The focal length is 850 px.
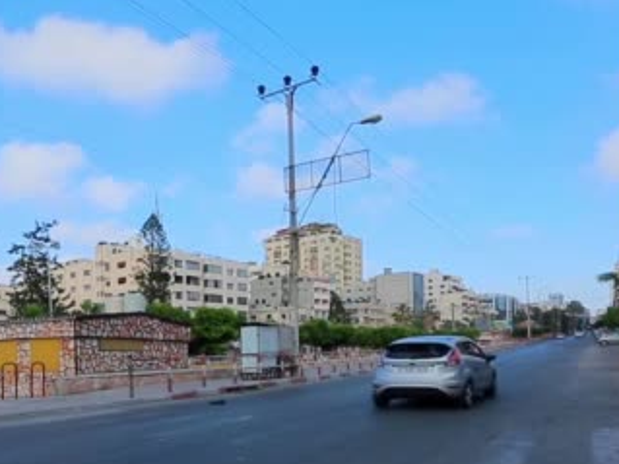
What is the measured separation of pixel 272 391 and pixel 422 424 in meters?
13.2

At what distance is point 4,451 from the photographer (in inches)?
486

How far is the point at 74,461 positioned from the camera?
11112mm

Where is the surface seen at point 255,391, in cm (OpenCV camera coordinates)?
(-184, 530, 2828)

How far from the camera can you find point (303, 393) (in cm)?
2602

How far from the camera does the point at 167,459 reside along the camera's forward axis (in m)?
11.2

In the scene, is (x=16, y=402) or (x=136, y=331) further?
(x=136, y=331)

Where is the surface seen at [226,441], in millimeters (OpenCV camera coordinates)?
(-1311, 3264, 13215)

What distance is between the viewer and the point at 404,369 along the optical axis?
729 inches

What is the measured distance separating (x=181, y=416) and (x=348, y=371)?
2382cm

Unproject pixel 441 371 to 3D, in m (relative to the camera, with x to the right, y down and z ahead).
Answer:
(2.74, 2.93, 18.18)

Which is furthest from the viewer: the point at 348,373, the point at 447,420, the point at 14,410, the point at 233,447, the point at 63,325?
the point at 348,373

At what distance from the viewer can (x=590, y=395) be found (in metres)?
22.4

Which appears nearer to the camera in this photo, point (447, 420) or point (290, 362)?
point (447, 420)

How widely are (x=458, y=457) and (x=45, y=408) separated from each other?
40.7ft

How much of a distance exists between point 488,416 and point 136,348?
811 inches

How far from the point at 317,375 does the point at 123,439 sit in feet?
77.9

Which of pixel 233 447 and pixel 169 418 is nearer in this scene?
pixel 233 447

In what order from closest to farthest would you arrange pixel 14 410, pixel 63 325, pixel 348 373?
pixel 14 410 → pixel 63 325 → pixel 348 373

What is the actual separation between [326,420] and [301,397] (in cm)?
770

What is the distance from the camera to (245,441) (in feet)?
43.2

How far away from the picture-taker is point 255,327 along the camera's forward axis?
31779 millimetres

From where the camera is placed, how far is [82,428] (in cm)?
1602
